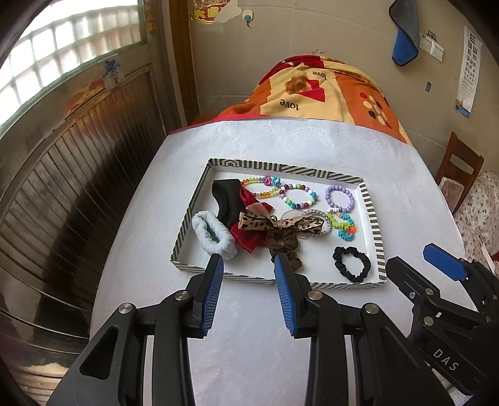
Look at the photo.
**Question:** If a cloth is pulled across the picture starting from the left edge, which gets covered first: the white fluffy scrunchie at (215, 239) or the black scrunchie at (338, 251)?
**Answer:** the white fluffy scrunchie

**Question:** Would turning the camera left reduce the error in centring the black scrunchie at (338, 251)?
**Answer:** no

